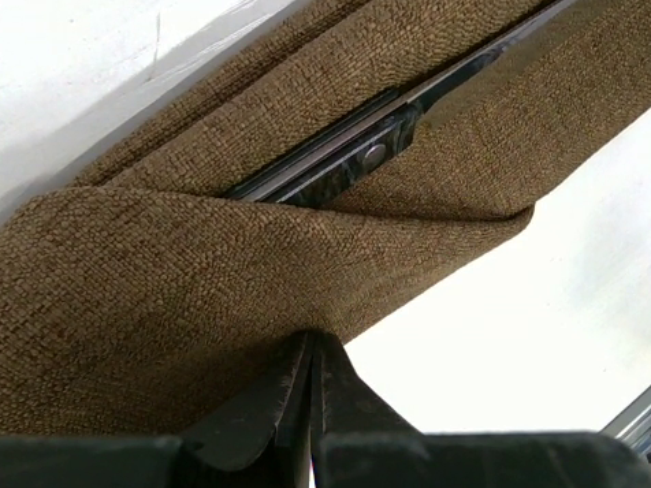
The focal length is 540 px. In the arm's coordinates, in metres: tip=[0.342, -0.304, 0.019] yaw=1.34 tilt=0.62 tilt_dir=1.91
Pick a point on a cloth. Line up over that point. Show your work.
Cloth: pixel (131, 297)
Going straight down, the gripper lands at: (302, 326)
Gap right in the picture ≈ -0.044 m
Gap up in the picture ≈ 0.036 m
Picture right, in the arm's axes = (cos(yaw), sin(yaw)) = (cos(1.34), sin(1.34)) = (0.229, 0.973)
Picture up, in the arm's axes = (-sin(yaw), cos(yaw)) = (-0.973, 0.229)
Move = gap right × picture right + gap up × picture up = -0.044 × (0.229, 0.973) + 0.036 × (-0.973, 0.229) = (-0.045, -0.035) m
New position = tip + move = (0.342, -0.304) + (-0.045, -0.035) = (0.297, -0.339) m
Distance to move = √((-0.045)² + (-0.035)²) = 0.057 m
Lined up before moving (within 0.02 m)? 0.057 ≥ 0.02, so no
